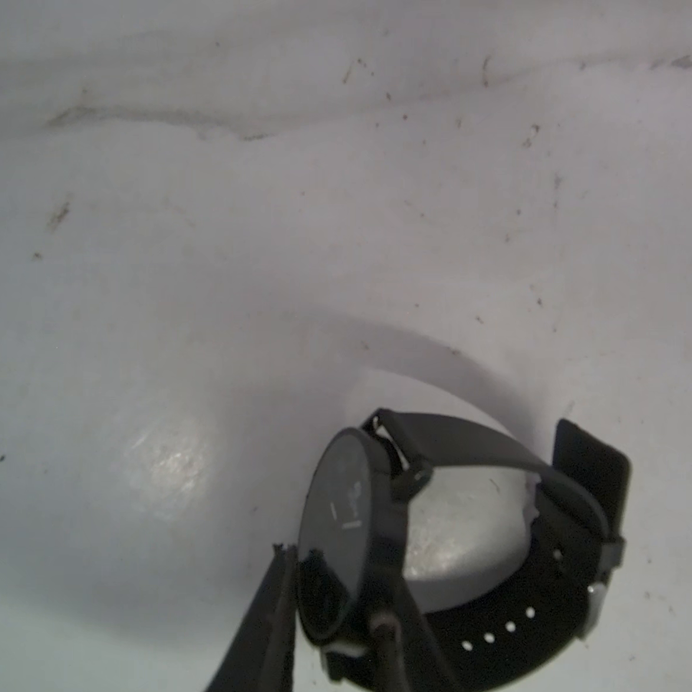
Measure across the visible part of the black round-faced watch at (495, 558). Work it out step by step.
Actual span ≈ 7.9 cm
Edges: (274, 558), (620, 558)
Span in the image = 620 − 274 = 346 px
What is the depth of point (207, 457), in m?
0.101
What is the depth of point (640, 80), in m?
0.102
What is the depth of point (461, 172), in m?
0.100
